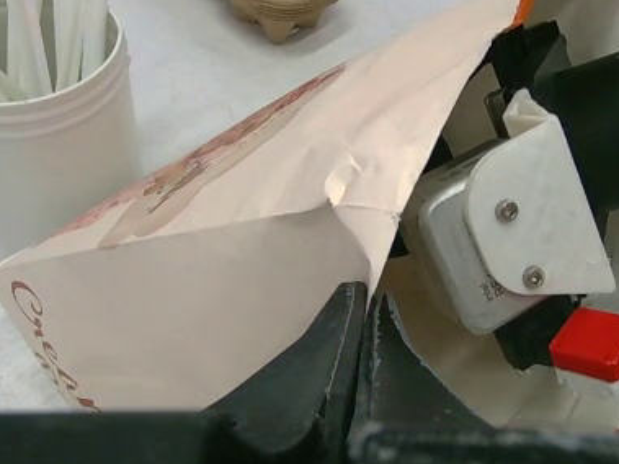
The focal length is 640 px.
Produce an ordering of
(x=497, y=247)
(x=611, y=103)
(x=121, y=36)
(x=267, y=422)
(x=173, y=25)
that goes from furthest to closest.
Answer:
(x=173, y=25)
(x=121, y=36)
(x=611, y=103)
(x=497, y=247)
(x=267, y=422)

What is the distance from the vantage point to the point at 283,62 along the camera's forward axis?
22.85 inches

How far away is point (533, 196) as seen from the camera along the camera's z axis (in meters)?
0.158

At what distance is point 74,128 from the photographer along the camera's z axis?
34.0cm

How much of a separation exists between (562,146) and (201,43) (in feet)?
1.571

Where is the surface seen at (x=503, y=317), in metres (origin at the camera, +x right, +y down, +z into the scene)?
(0.051, 0.023, 0.165)

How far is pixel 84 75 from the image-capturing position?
371 mm

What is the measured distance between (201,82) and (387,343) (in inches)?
19.01

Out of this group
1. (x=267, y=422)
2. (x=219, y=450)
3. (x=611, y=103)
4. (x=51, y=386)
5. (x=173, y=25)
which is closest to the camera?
(x=219, y=450)

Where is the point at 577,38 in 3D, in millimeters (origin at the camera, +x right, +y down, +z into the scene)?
(102, -74, 233)

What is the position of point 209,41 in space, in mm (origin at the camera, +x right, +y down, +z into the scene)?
(-88, -170, 587)

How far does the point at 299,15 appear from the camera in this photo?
55.5 centimetres

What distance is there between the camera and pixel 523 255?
0.524ft

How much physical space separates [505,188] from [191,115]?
1.345 ft

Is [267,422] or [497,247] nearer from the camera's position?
[267,422]

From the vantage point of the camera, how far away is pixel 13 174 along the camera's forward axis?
0.348 metres

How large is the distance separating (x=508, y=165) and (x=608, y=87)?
0.082 metres

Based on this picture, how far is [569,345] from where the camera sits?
0.529 feet

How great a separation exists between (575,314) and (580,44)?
0.120 meters

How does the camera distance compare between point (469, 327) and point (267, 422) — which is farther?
point (469, 327)

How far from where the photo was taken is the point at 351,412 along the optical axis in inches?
3.19

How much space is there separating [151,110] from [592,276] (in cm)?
43.1

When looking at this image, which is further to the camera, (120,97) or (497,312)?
(120,97)
